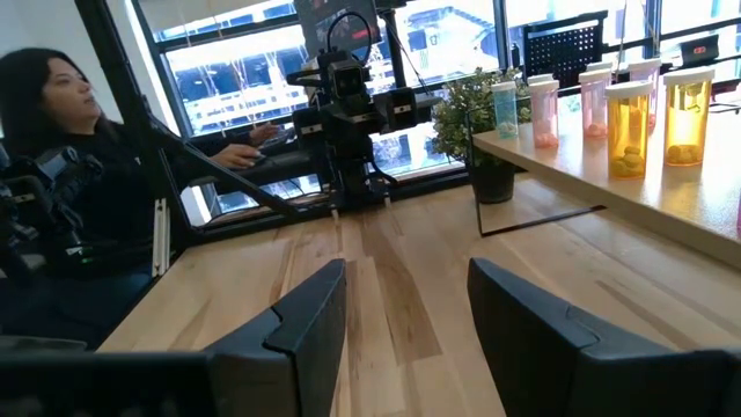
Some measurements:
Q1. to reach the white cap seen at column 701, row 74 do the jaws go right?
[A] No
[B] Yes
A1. B

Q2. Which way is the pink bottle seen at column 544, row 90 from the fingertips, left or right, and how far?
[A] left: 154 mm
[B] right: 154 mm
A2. B

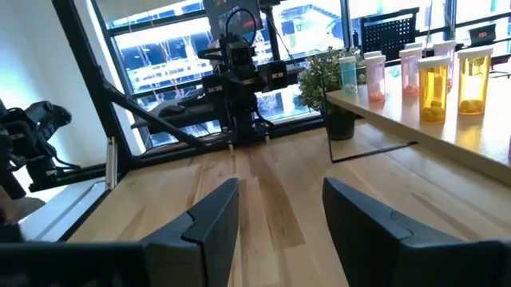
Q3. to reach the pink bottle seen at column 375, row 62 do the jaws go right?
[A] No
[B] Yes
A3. B

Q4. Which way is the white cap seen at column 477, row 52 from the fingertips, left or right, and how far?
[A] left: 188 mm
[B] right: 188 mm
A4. B

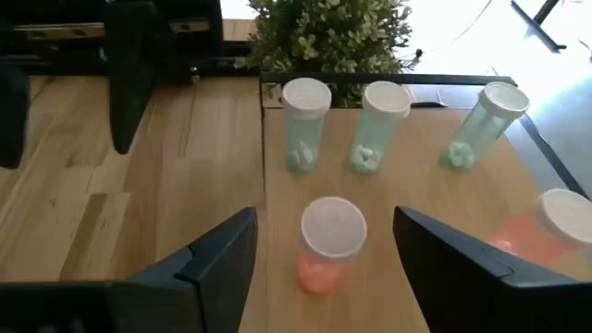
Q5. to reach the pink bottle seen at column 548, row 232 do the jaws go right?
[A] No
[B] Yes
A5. B

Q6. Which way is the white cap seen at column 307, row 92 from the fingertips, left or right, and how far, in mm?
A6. left: 7 mm

